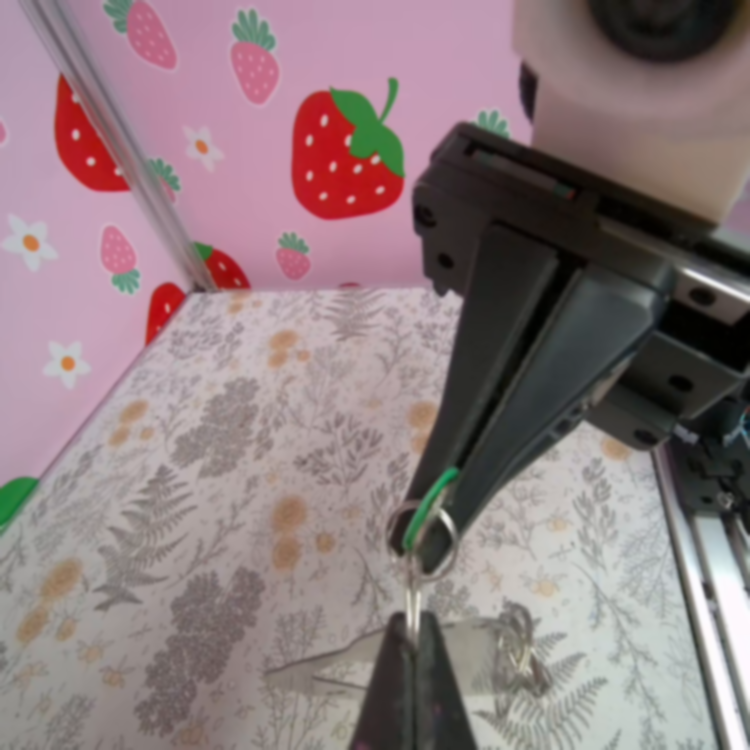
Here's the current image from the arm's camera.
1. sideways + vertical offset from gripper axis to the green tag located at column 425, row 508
0.3 centimeters to the right and 2.1 centimeters up, roughly.
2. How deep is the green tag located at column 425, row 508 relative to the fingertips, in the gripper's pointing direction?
About 1.5 centimeters along the axis.
